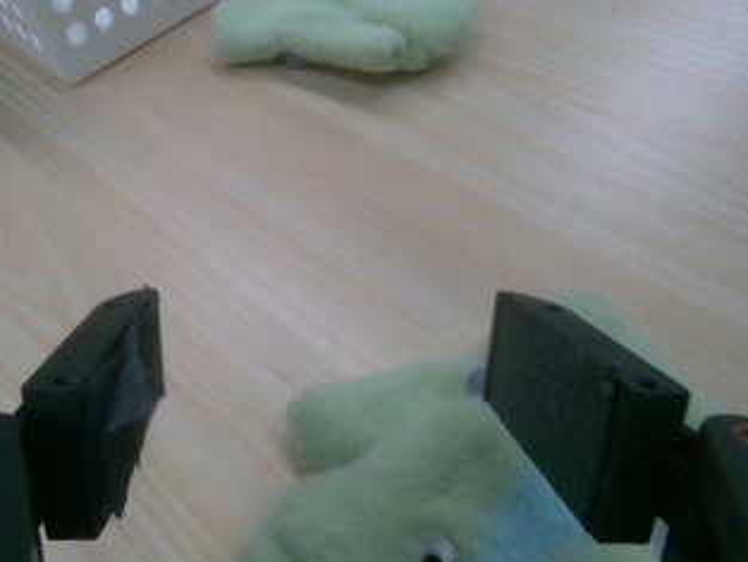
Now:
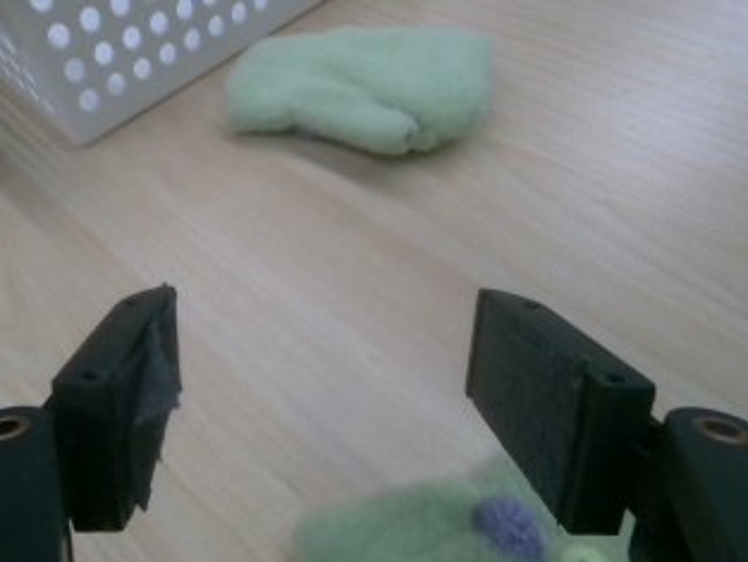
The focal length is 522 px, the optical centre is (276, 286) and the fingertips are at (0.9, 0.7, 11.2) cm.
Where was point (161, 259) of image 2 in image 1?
[152, 182]
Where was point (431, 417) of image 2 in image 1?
[424, 309]
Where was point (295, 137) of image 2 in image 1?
[284, 66]
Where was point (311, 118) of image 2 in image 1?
[299, 41]
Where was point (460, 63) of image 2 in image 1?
out of view
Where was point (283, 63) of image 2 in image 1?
out of view
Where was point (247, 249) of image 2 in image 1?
[238, 169]
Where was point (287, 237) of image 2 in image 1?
[278, 156]
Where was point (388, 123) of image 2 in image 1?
[376, 38]
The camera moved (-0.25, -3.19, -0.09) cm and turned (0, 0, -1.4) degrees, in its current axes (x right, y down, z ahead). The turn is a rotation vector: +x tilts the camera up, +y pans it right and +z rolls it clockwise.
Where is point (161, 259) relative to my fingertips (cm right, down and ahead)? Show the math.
Same point in image 1: (152, 182)
Lens distortion: small
Corrected for the turn = (152, 182) rotated by (0, 0, 1.4) degrees = (155, 179)
Parallax in y = 179 − 259 = -80 px
Pixels from centre = 179 − 286 = -107 px
Depth = (focal length × move down − pixels from centre × move ahead) ÷ parallax = (522 × (-3.19) − (-107) × (-0.09)) ÷ (-80) = (-1665.18 − 9.63) ÷ (-80) = -1674.81 ÷ (-80) = 20.9 cm
Right of the camera = (x − centre x) × depth ÷ focal length = (161 − 276) × 20.9 ÷ 522 = -4.6 cm
Down from the camera = (y − centre y) × depth ÷ focal length = (259 − 286) × 20.9 ÷ 522 = -1.1 cm
From the fingertips = (right, down, depth) − fingertips = (-4.6, -1.1, 20.9) − (0.9, 0.7, 11.2) = (-5.5, -1.8, 9.7) cm
Between the fingers? no
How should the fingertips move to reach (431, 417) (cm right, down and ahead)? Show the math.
Same point in image 1: (424, 309)
Lens distortion: small
Corrected for the turn = (424, 309) rotated by (0, 0, 1.4) degrees = (423, 313)
Parallax in y = 313 − 417 = -104 px
Pixels from centre = 313 − 286 = 27 px
Depth = (focal length × move down − pixels from centre × move ahead) ÷ parallax = (522 × (-3.19) − 27 × (-0.09)) ÷ (-104) = (-1665.18 − (-2.43)) ÷ (-104) = -1662.75 ÷ (-104) = 16.0 cm
Right of the camera = (x − centre x) × depth ÷ focal length = (431 − 276) × 16.0 ÷ 522 = 4.8 cm
Down from the camera = (y − centre y) × depth ÷ focal length = (417 − 286) × 16.0 ÷ 522 = 4.0 cm
From the fingertips = (right, down, depth) − fingertips = (4.8, 4.0, 16.0) − (0.9, 0.7, 11.2) = (3.9, 3.3, 4.8) cm
Between the fingers? no
